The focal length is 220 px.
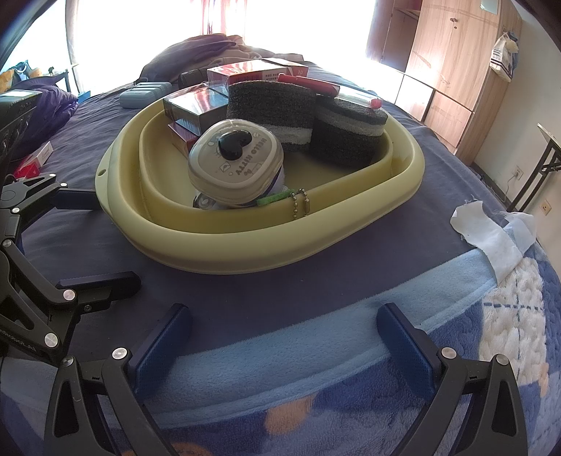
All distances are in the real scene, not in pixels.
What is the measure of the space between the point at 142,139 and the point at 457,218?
0.339 metres

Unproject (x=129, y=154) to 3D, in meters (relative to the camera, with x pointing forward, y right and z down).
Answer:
(0.161, -0.133, -0.067)

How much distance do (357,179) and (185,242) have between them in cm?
12.0

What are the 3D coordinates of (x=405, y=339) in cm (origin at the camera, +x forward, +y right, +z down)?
(8.7, 5.9, 5.3)

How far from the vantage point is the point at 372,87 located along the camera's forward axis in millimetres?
1756

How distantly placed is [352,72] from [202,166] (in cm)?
217.2

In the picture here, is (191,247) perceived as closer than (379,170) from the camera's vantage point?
Yes

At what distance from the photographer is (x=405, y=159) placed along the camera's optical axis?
0.572 ft

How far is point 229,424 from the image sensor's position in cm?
8.8

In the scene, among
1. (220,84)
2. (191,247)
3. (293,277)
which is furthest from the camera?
(220,84)

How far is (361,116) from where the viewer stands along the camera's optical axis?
169 millimetres

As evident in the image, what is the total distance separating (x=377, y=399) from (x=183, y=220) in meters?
0.166

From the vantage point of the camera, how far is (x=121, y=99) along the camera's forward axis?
0.311 m

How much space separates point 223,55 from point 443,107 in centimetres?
162.9

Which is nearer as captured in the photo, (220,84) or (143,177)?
(143,177)

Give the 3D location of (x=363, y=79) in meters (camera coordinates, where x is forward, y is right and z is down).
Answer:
(1.712, 0.761, -1.415)

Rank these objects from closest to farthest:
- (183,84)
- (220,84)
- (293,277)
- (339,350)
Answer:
(339,350) → (293,277) → (220,84) → (183,84)

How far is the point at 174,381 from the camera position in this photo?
3.93 inches

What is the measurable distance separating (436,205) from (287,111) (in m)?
0.191

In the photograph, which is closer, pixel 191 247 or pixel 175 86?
pixel 191 247

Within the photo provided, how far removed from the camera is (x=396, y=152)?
7.45 inches

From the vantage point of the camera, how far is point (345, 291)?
15.1cm

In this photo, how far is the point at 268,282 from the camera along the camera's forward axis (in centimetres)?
15.1
